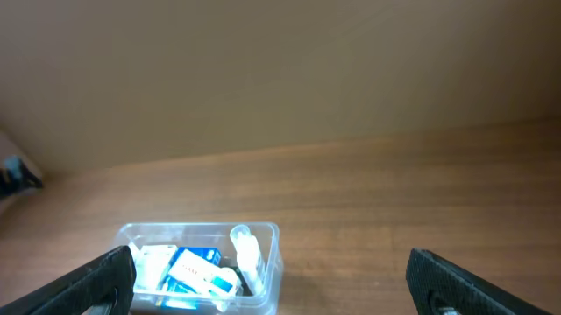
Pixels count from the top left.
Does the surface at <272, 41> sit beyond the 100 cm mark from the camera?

No.

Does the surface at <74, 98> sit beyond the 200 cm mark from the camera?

No.

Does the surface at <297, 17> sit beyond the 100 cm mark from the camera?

No.

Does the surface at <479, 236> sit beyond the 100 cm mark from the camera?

No.

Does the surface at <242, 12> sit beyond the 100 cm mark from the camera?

No.

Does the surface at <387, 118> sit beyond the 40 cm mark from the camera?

Yes.

